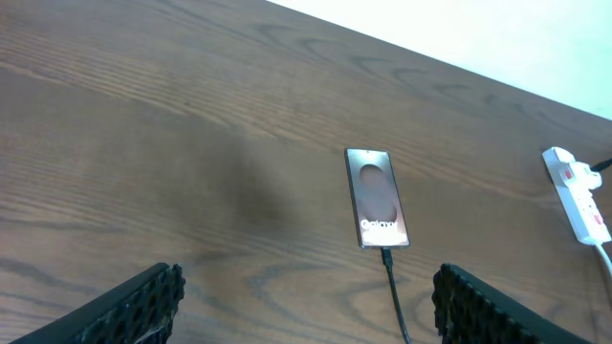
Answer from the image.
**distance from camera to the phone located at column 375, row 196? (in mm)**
475 millimetres.

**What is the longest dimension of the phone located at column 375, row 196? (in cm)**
15.9 centimetres.

